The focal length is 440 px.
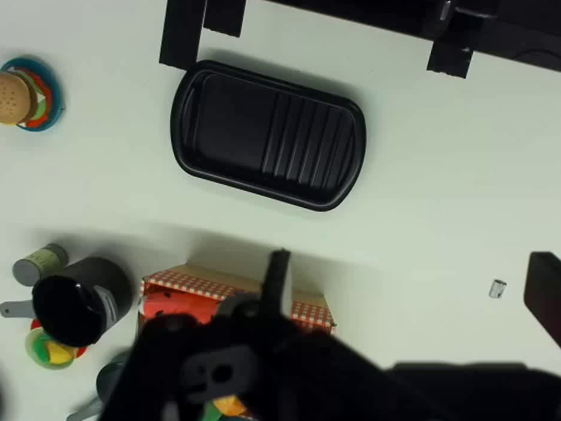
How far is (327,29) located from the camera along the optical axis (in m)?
0.54

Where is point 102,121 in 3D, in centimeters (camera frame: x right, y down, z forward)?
(-24.5, -12.4, 63.6)

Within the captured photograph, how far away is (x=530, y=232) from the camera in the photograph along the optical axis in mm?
567

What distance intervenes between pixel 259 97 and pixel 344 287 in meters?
0.30

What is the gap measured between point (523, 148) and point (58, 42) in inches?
24.72

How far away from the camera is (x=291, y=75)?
0.57 m

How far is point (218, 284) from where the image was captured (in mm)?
609

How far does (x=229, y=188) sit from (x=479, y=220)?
0.35 meters

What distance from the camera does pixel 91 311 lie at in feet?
2.34

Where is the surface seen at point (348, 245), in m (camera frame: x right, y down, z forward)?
(0.098, 0.050, 0.621)

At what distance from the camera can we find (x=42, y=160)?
67.3 centimetres

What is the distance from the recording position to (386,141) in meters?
0.57

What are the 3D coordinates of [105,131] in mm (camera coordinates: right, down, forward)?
(-243, -111, 640)

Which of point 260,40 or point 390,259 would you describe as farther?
point 390,259

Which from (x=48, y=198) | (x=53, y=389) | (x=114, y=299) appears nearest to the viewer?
(x=114, y=299)

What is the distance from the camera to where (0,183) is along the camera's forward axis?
0.70 m

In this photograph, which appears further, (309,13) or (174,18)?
(174,18)

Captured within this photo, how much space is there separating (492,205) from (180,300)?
43.6 cm

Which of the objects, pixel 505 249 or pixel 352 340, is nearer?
pixel 505 249

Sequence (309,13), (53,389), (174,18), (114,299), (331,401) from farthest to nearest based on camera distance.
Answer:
(53,389), (114,299), (174,18), (309,13), (331,401)

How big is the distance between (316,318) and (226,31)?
15.18 inches

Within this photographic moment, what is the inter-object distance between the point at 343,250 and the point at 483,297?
0.21 meters

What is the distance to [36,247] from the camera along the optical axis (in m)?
0.72
